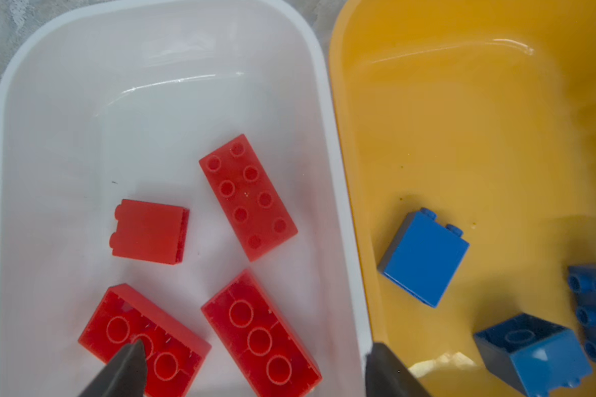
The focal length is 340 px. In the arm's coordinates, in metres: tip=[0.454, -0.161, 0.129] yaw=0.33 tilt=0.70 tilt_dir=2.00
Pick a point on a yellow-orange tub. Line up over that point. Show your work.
Yellow-orange tub: at (513, 13)
Spot straight below the gripper: (265, 311)
Gap right in the image ≈ 0.147 m
Gap up in the image ≈ 0.155 m
Image right, in the arm's axes = (cos(yaw), sin(yaw)) = (cos(0.33), sin(0.33)) = (0.946, 0.324)
Image up, in the arm's axes = (-sin(yaw), cos(yaw)) = (-0.324, 0.946)
Move = gap right × image right + gap up × image up = 0.147 × (0.946, 0.324) + 0.155 × (-0.324, 0.946) = (0.089, 0.194) m
Goal = tip + move = (0.454, -0.161) + (0.089, 0.194) = (0.543, 0.033) m
Length of the move = √(0.089² + 0.194²) = 0.213 m
Lined up already (within 0.02 m)? 0.213 ≥ 0.02, so no
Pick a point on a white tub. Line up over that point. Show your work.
White tub: at (165, 8)
Spot straight below the gripper: (265, 311)
Gap right in the image ≈ -0.048 m
Gap up in the image ≈ 0.143 m
Image right, in the arm's axes = (cos(yaw), sin(yaw)) = (cos(0.33), sin(0.33)) = (0.946, 0.324)
Image up, in the arm's axes = (-sin(yaw), cos(yaw)) = (-0.324, 0.946)
Move = gap right × image right + gap up × image up = -0.048 × (0.946, 0.324) + 0.143 × (-0.324, 0.946) = (-0.092, 0.120) m
Goal = tip + move = (0.454, -0.161) + (-0.092, 0.120) = (0.362, -0.041) m
Length of the move = √((-0.092)² + 0.120²) = 0.151 m
Lined up already (within 0.02 m)? 0.151 ≥ 0.02, so no
